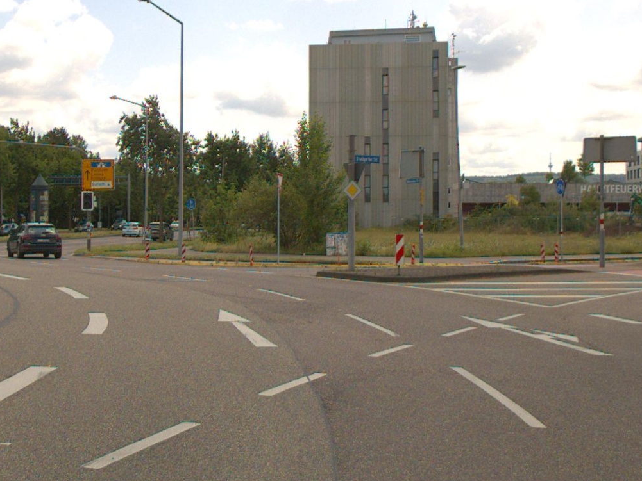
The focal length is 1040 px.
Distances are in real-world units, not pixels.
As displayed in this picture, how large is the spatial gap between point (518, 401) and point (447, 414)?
88 cm

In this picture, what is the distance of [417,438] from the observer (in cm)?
714

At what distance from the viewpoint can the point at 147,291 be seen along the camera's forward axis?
1980 centimetres

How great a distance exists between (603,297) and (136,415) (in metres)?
15.9

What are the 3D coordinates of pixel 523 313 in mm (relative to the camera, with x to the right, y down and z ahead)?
(3251, 1121, 17249)

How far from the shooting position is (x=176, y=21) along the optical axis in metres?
43.0

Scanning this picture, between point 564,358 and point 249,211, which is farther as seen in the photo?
point 249,211

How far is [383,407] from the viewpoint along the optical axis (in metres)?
8.13

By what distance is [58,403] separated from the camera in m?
7.66

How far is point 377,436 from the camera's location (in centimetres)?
705

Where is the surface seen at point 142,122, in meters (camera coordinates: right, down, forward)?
(-13.55, -8.57, 77.42)

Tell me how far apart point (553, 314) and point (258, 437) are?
11.2 meters

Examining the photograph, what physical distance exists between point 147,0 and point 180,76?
344 cm

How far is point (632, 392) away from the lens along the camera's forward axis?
9242 mm

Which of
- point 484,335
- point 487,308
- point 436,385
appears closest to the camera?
point 436,385

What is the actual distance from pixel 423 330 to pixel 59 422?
773cm

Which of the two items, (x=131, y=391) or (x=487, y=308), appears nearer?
(x=131, y=391)

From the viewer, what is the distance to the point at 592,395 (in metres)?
9.10

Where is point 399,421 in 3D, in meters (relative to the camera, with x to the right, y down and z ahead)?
(0.56, 1.24, 7.62)

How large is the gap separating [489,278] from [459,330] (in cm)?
1324

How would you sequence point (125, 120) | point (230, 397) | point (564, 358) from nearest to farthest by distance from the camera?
point (230, 397)
point (564, 358)
point (125, 120)

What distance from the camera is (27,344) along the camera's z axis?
10950mm

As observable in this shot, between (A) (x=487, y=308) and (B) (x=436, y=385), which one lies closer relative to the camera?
(B) (x=436, y=385)
